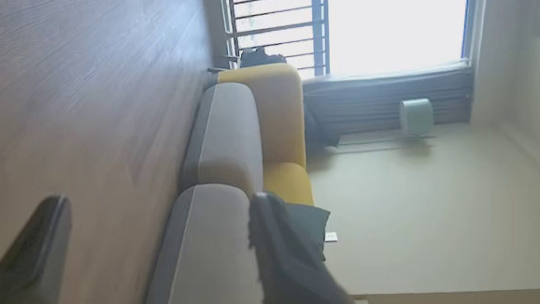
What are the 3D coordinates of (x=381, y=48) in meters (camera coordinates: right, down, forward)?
(0.879, -0.841, 3.988)

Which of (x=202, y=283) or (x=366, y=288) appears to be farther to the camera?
(x=366, y=288)

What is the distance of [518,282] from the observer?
260.1 cm

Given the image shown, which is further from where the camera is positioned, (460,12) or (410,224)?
(460,12)

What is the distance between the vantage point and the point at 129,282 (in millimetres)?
1331

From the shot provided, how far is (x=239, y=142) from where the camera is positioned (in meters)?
2.222

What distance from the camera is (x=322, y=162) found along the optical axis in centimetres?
369.2

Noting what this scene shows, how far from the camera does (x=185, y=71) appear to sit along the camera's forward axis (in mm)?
2432

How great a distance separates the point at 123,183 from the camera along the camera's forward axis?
4.484 feet

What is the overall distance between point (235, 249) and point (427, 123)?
8.838 ft

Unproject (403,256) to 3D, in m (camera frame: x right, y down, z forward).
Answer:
(0.725, 0.586, 2.766)

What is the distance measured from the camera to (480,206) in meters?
3.145

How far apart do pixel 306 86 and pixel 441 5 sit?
3.845ft

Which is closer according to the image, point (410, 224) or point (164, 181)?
point (164, 181)

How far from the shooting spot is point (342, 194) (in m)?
3.310

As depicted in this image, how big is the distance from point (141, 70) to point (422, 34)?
2.901 meters

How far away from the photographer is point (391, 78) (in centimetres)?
391.4

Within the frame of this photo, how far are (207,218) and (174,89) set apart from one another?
741 mm

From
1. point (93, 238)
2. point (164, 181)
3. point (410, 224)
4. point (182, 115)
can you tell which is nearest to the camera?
point (93, 238)

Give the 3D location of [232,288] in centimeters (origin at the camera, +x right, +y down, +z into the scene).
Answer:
(-11.5, 41.4, 140.2)

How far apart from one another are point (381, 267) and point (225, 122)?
46.37 inches

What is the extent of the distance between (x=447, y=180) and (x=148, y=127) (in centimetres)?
240.6

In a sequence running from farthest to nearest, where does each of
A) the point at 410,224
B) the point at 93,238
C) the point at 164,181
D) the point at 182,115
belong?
the point at 410,224 → the point at 182,115 → the point at 164,181 → the point at 93,238
